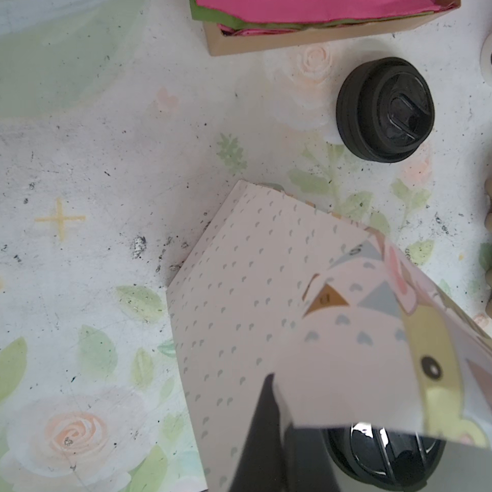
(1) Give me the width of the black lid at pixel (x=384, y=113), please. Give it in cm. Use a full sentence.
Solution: The width across the black lid at pixel (x=384, y=113) works out to 9 cm.
